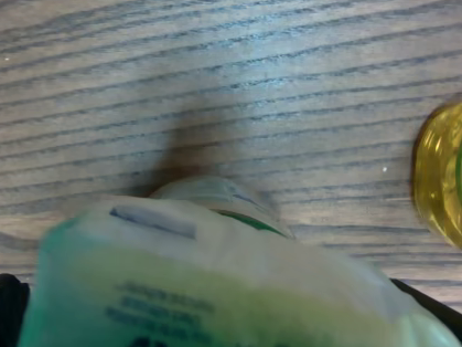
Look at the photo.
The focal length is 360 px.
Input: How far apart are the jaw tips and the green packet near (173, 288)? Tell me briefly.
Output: The green packet near (173, 288) sits 0.043 m from the gripper's fingertips.
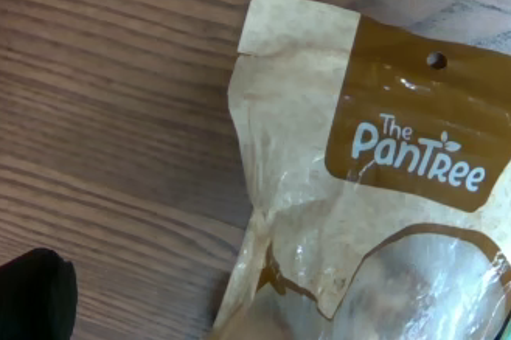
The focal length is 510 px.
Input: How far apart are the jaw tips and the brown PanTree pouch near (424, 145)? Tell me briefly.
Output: The brown PanTree pouch near (424, 145) sits 0.099 m from the gripper's fingertips.
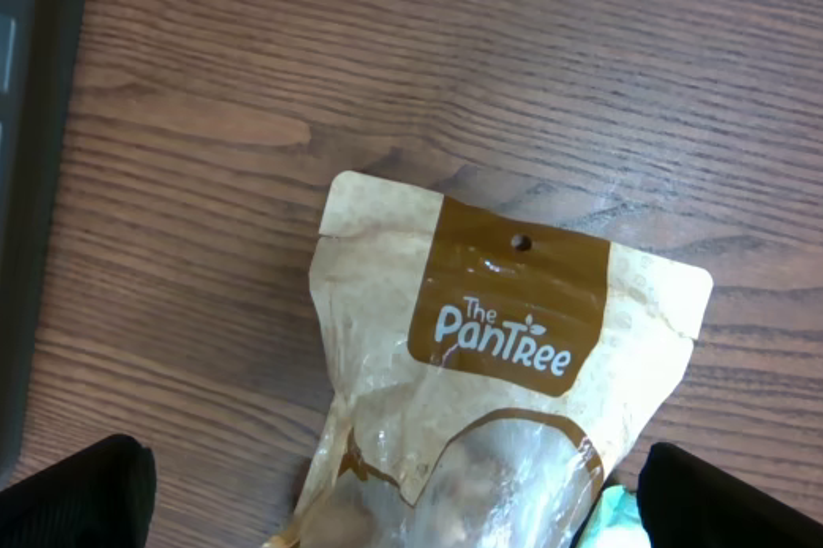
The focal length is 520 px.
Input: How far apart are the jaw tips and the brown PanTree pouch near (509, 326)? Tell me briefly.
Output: The brown PanTree pouch near (509, 326) sits 0.099 m from the gripper's fingertips.
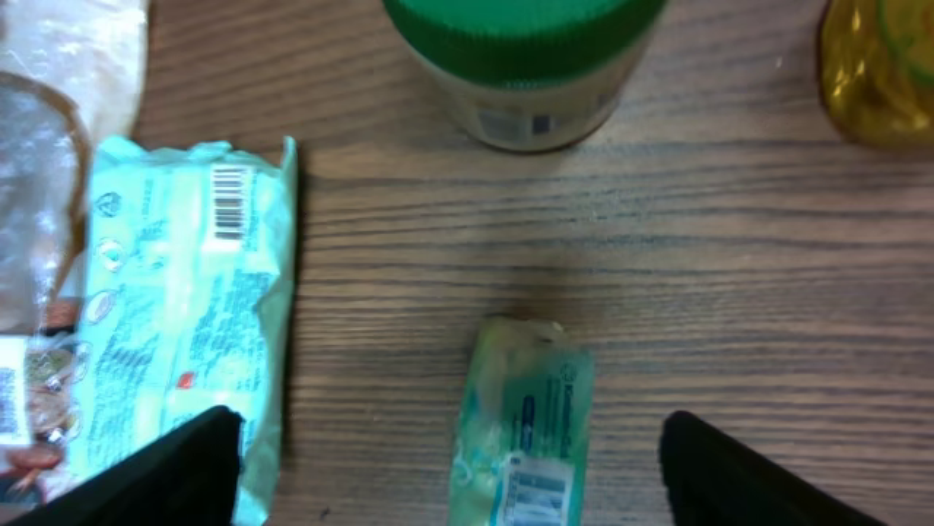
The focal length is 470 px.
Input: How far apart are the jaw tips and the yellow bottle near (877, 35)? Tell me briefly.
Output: The yellow bottle near (877, 35) sits 0.146 m from the gripper's fingertips.
